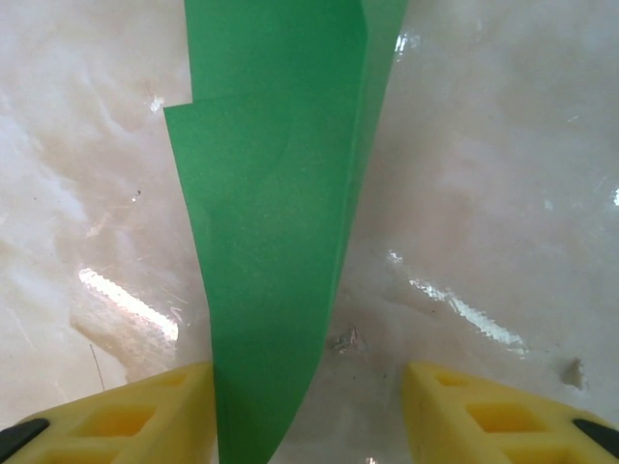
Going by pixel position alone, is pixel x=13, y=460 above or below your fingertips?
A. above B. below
B.
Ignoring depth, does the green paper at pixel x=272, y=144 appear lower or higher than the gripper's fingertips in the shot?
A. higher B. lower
A.
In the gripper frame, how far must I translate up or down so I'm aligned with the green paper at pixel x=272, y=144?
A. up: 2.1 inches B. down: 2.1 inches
A.
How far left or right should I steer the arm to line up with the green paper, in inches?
Left: 0.4 inches
